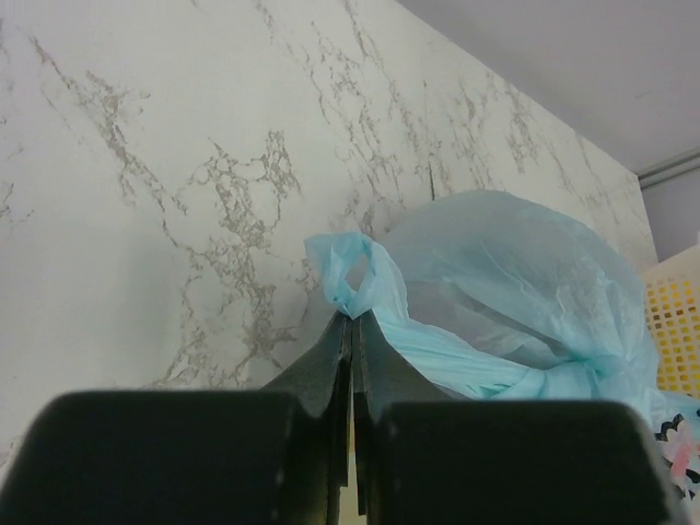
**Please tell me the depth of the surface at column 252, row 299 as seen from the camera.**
About 25.8 centimetres

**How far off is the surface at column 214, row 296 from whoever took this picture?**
About 24.5 centimetres

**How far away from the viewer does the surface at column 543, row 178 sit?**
About 52.6 centimetres

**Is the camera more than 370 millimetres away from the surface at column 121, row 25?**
No

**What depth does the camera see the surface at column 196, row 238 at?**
About 24.8 centimetres

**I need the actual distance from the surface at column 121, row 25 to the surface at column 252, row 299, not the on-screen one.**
About 18.5 centimetres

